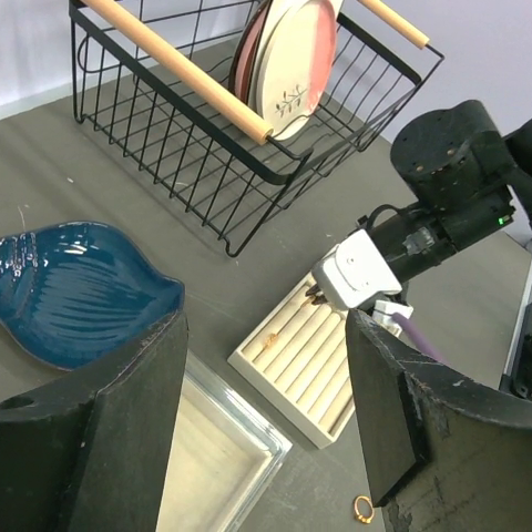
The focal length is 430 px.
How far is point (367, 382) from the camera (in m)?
0.116
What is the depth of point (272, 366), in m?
0.458
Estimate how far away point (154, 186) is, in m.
0.553
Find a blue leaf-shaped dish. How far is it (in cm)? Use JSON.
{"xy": [72, 288], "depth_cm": 42.5}
